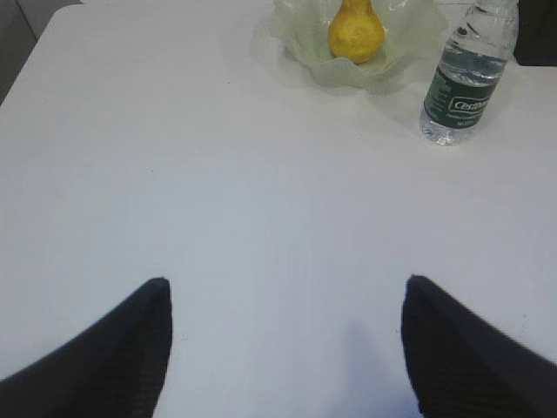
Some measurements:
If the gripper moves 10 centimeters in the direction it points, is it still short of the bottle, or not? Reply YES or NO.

YES.

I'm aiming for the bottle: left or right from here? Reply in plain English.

Relative to my fingers, the bottle is on my right.

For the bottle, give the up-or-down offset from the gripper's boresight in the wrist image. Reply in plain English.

According to the wrist camera, the bottle sits relative to the claw's center line at 5.9 centimeters up.

